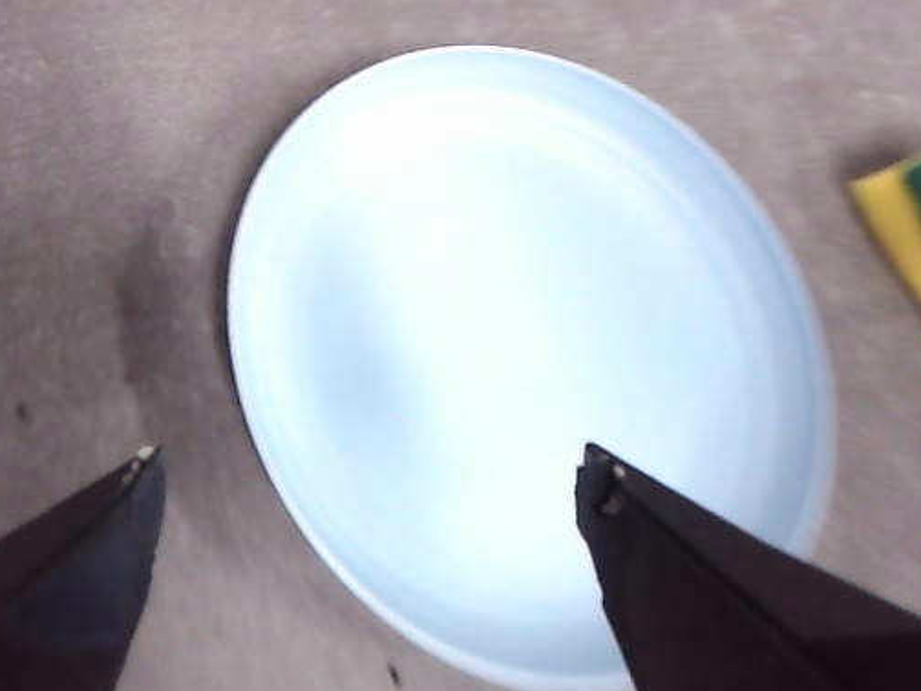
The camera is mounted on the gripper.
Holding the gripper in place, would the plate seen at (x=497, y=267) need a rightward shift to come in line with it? Nope.
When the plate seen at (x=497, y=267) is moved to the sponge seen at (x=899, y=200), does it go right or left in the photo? right
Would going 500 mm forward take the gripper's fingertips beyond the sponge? Yep.
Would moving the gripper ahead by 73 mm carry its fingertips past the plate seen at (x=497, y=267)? Nope.
